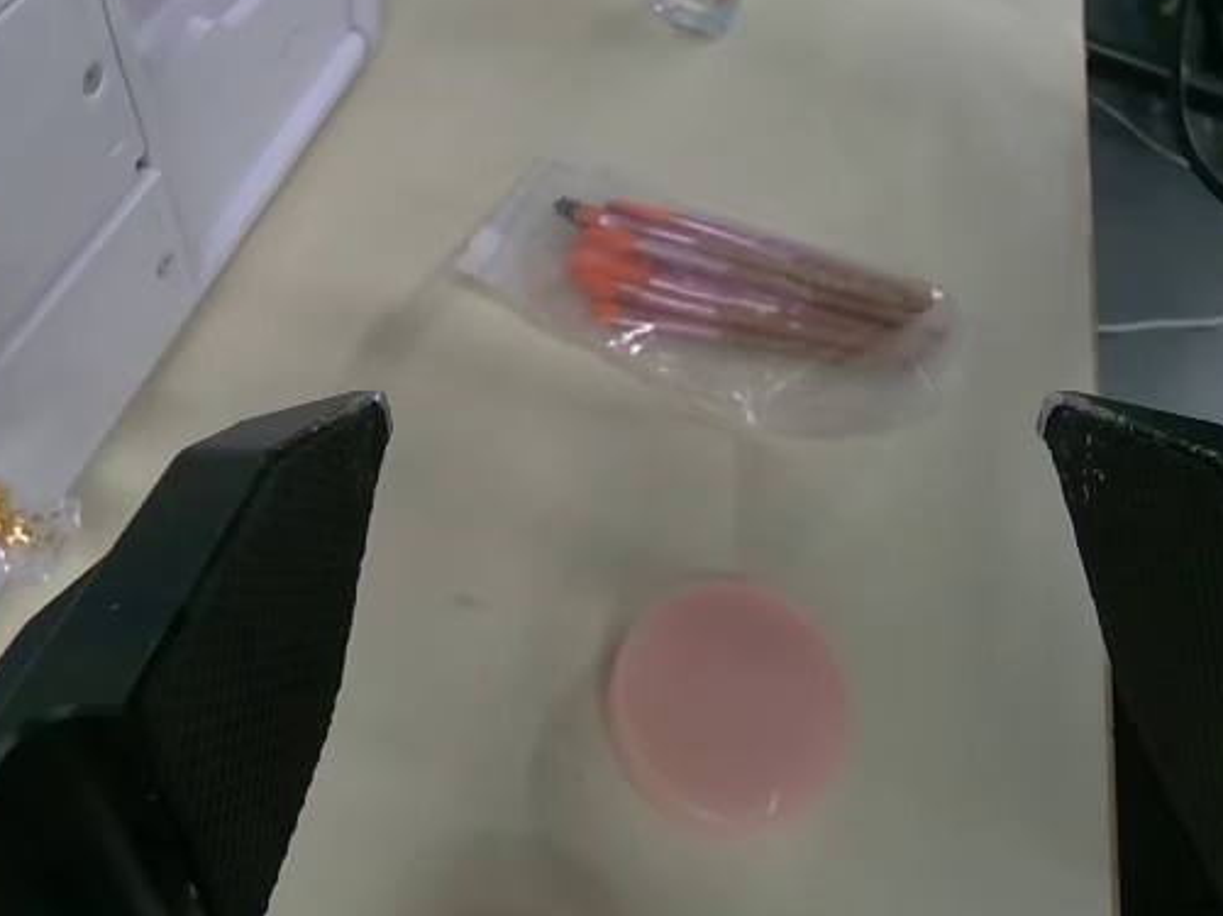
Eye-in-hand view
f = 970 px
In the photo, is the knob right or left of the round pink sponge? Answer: Left.
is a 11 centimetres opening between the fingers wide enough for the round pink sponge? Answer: Yes.
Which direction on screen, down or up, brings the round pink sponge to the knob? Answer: Up.
